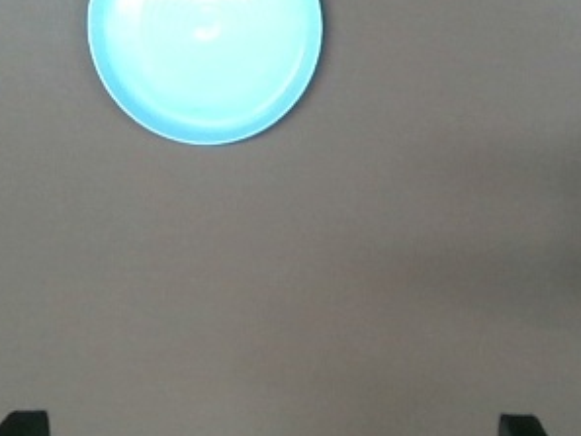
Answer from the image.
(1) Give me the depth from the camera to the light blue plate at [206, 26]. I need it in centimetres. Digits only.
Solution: 60.0
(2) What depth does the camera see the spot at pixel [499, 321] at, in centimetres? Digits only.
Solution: 65.6
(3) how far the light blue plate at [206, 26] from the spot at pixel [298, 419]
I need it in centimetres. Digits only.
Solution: 34.9
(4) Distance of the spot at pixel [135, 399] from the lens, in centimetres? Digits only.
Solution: 68.4
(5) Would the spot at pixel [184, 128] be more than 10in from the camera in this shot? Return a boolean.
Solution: true
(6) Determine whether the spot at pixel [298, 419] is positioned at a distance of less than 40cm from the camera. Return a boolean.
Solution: false
